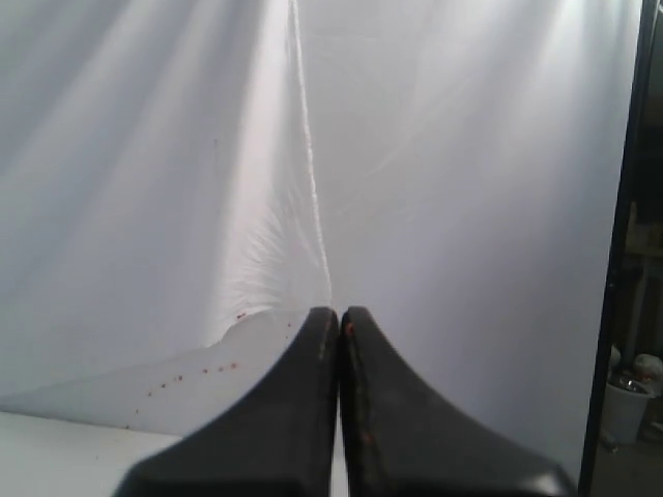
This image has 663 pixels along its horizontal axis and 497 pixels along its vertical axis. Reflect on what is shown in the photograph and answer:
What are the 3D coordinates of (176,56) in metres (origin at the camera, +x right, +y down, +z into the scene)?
(-0.230, -0.257, 0.769)

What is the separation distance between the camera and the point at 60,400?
0.847 metres

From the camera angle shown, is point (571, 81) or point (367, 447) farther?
point (571, 81)

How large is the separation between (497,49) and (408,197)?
26.0 cm

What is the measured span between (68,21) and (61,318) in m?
0.460

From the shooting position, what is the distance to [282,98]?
782 millimetres

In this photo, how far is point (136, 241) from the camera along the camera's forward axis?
2.641ft

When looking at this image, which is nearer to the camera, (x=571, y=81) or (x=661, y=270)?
(x=571, y=81)

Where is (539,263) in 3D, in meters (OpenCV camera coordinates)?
(0.325, 0.055, 0.800)

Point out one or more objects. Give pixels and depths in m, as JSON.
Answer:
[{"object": "dark vertical post", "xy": [622, 238], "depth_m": 0.777}]

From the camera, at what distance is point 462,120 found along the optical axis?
791 millimetres

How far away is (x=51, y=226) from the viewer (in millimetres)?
806

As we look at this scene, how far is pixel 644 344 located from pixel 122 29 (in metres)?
3.532

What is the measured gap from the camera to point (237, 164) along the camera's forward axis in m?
0.766

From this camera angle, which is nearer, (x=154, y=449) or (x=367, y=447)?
(x=367, y=447)

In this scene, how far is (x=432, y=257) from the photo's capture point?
2.651ft

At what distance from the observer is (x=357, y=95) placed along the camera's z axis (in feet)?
2.589

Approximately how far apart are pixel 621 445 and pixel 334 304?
111.49 inches
